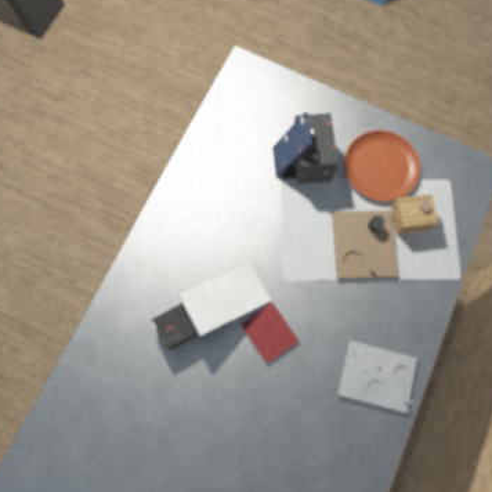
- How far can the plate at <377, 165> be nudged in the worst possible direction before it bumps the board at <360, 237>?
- 2.2 centimetres
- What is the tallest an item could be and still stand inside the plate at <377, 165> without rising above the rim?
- 1.3 centimetres
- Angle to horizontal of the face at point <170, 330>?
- 0°
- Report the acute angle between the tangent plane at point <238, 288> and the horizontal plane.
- 23°
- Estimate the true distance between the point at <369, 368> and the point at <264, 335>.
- 22.8 centimetres
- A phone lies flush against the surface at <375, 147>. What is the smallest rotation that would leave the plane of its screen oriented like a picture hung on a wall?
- 88°
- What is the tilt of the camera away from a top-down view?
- 16°
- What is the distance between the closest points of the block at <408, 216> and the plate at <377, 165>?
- 1.0 centimetres
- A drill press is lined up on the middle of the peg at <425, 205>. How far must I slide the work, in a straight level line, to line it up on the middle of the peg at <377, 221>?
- 10.5 centimetres
